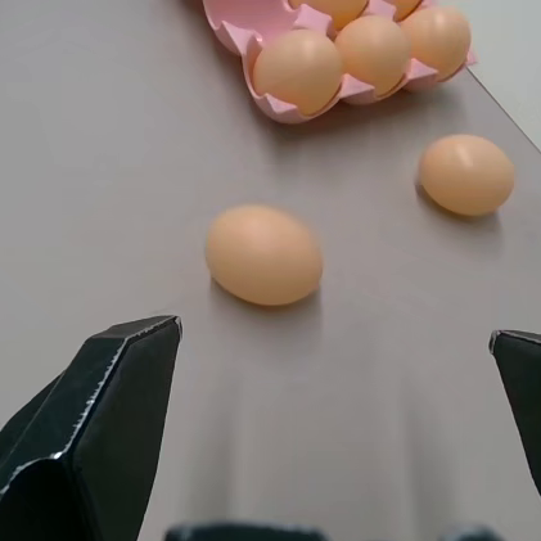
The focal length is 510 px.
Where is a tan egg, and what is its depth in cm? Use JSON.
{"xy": [467, 174], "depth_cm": 24.8}
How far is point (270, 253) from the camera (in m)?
0.19
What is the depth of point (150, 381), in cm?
8.2
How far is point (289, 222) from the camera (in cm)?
20.2
